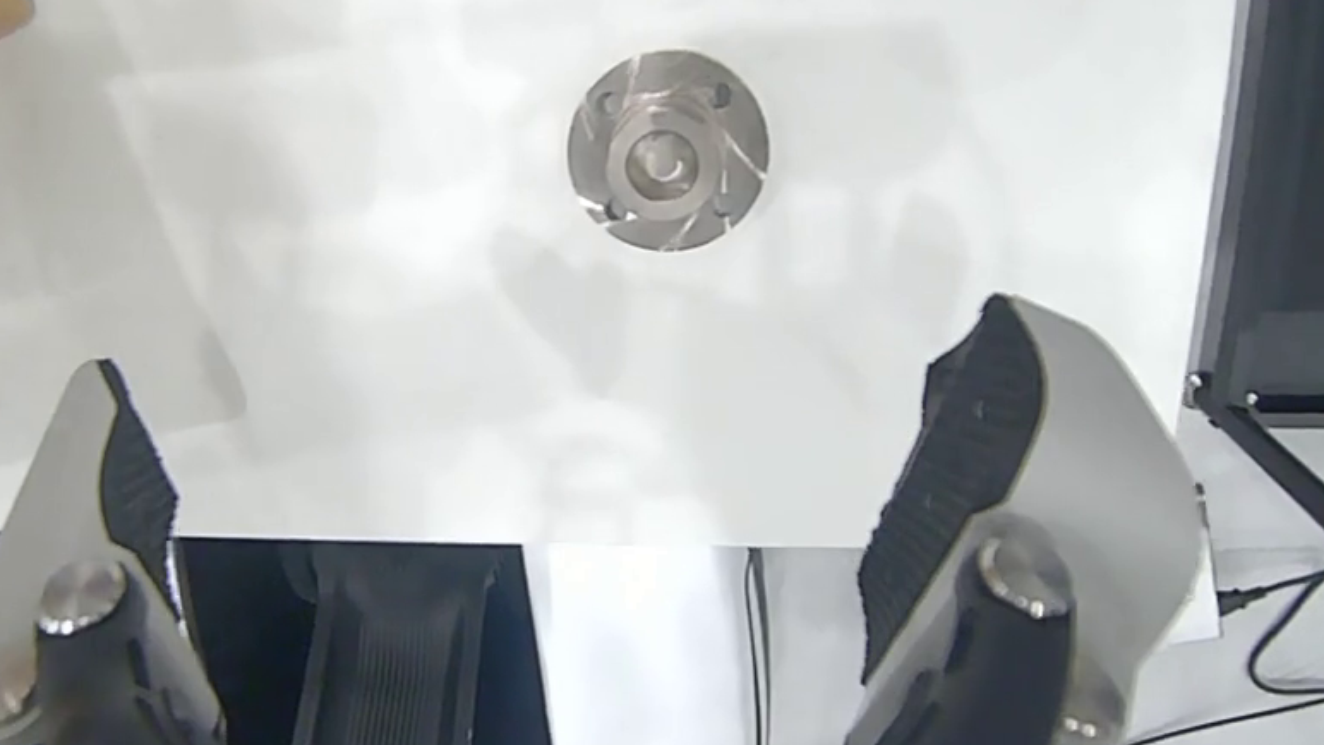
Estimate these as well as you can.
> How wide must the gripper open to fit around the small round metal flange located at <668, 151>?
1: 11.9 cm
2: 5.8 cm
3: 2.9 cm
2
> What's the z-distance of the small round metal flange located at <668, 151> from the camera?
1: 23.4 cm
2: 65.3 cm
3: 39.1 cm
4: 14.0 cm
1
